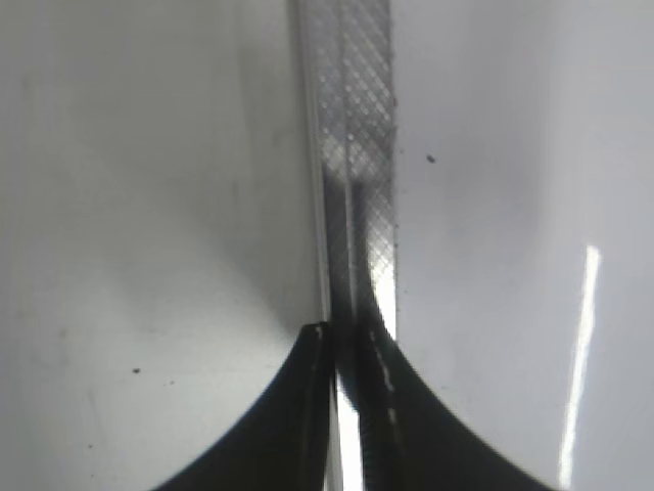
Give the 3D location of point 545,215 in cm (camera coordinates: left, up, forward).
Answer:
(-5.0, 0.3, 11.5)

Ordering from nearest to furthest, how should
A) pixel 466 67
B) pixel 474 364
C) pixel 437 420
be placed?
pixel 437 420 → pixel 466 67 → pixel 474 364

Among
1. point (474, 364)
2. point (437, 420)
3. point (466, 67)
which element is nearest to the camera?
point (437, 420)

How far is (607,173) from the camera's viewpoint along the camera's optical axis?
0.114 meters

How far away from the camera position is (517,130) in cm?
10.8

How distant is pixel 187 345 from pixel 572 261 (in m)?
0.092

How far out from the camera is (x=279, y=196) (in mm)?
106

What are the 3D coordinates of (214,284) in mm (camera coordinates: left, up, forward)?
(25, -12, 111)

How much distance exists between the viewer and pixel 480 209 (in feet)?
0.369

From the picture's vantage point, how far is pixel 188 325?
0.113 m

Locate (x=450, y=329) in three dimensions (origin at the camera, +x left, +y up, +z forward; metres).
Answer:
(-0.030, -0.024, 0.122)

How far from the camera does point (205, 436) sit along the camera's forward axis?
0.400 feet

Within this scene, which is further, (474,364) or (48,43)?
(474,364)

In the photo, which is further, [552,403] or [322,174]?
[552,403]

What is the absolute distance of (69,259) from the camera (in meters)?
0.104

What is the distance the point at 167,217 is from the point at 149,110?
2.2 centimetres

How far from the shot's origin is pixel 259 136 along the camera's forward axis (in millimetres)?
102

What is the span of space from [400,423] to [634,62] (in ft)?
0.290

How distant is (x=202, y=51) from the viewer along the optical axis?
95 millimetres

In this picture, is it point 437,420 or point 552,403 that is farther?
point 552,403

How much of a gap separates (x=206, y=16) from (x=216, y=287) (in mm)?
55

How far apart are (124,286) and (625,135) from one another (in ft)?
0.373
